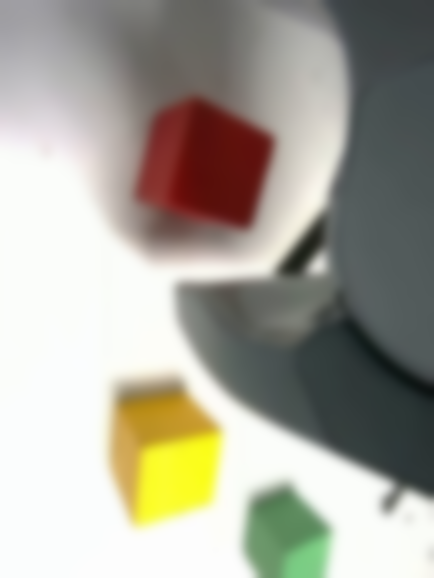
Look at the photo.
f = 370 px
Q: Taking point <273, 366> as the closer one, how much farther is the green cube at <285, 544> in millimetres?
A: 148 mm
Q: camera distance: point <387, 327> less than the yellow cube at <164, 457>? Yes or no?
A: yes
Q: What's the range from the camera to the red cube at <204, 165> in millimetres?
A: 139 mm
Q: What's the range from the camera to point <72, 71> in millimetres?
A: 146 mm
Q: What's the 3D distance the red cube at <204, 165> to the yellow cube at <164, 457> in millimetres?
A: 123 mm
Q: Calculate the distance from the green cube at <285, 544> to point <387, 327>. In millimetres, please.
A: 230 mm
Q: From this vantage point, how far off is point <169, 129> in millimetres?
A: 146 mm
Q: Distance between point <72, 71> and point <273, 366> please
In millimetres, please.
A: 141 mm
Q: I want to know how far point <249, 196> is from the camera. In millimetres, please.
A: 152 mm
